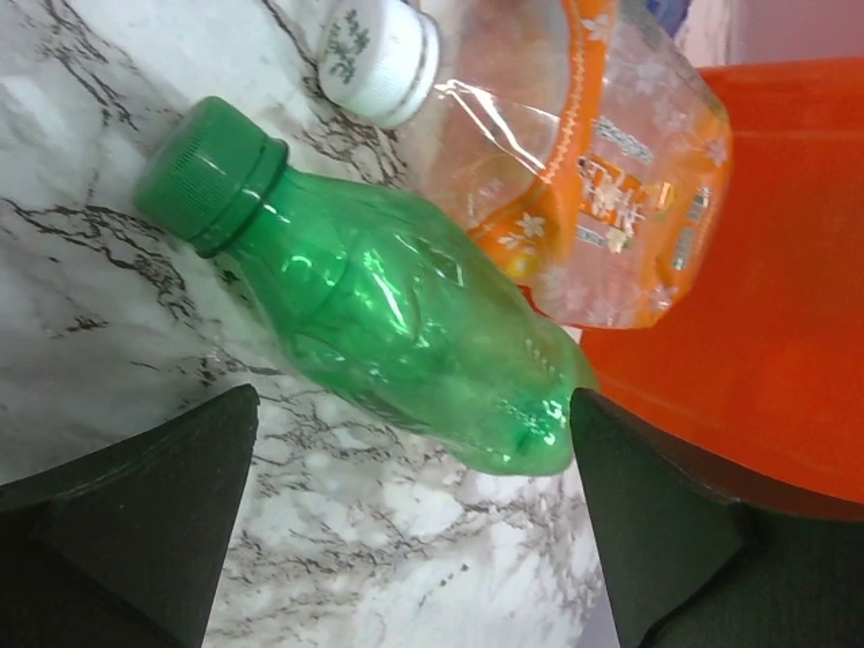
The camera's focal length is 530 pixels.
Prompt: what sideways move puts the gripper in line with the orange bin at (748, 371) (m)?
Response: It's 0.172 m right.

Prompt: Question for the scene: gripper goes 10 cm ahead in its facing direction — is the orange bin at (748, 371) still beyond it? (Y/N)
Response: N

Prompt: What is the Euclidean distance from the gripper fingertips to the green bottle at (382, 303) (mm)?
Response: approx 35 mm

